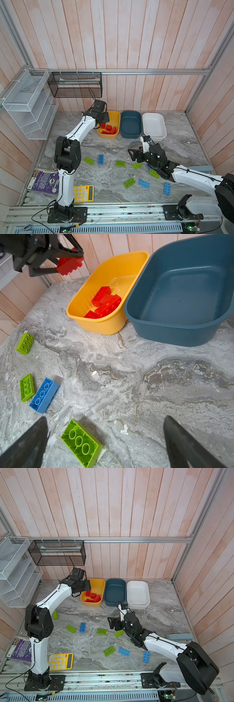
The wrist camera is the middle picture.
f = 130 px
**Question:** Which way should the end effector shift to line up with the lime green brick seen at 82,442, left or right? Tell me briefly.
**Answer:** Hmm, left.

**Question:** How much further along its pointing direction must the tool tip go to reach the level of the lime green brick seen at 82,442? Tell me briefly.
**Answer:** About 6.0 centimeters, forward only.

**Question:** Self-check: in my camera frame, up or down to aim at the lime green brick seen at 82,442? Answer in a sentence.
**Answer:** Camera frame says down.

